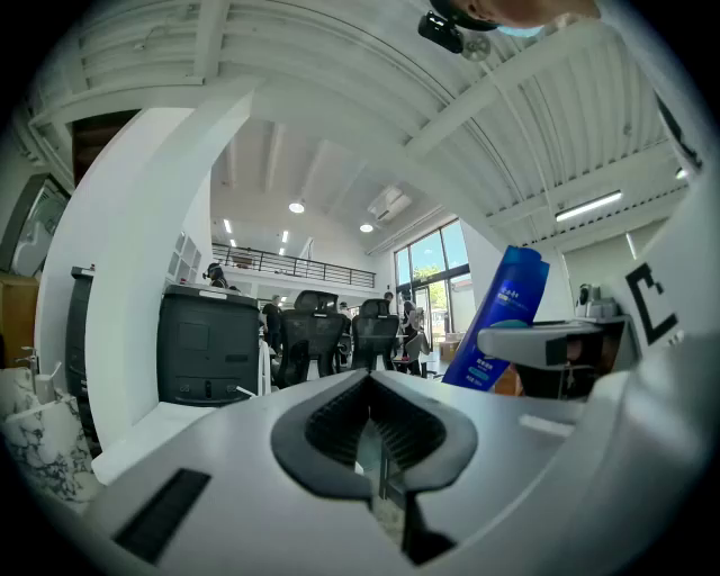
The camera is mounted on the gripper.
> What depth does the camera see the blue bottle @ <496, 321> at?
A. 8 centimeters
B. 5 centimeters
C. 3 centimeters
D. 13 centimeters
D
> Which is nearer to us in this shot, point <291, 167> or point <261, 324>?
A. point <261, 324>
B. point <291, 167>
A
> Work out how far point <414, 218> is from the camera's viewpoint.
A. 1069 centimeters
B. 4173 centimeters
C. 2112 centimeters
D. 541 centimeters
D
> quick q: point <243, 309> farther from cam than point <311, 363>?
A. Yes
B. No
B
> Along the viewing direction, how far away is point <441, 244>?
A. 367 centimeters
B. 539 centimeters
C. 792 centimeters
B
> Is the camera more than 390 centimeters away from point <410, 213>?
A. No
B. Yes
B
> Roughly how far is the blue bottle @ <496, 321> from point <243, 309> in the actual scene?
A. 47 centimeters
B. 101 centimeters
B
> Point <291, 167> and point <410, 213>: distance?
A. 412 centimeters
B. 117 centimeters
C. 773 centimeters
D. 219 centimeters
A
